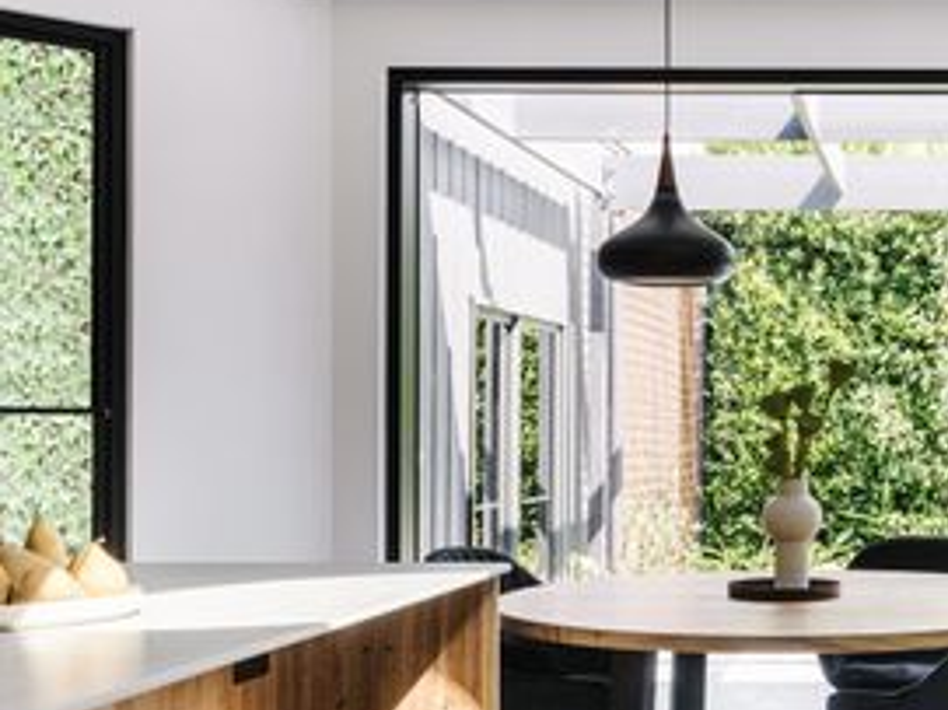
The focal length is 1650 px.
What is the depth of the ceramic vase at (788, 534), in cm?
430.9
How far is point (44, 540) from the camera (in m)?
2.332
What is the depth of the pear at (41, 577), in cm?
215.2
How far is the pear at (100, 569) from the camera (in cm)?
224.6
